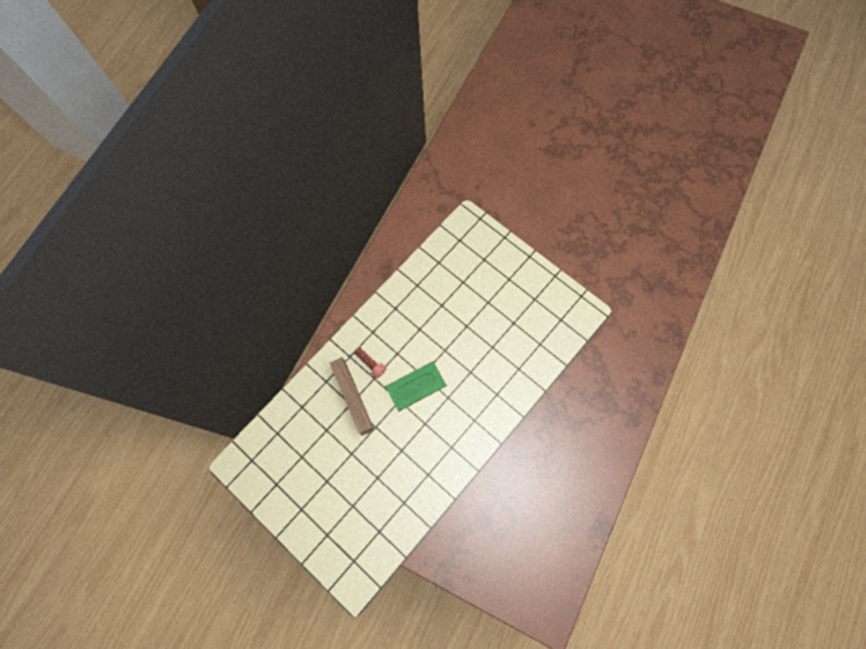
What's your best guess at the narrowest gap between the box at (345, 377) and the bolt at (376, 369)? about 1.7 centimetres
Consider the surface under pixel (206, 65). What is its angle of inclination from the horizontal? about 90 deg
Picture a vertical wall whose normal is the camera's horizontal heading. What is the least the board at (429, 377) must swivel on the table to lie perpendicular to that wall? about 67 deg
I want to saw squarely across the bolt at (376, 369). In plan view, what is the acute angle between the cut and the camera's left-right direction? about 42 deg
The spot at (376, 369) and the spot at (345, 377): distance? about 5.0 centimetres
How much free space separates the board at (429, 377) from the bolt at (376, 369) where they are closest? about 1.7 centimetres
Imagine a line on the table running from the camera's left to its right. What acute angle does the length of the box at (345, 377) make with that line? about 65 deg
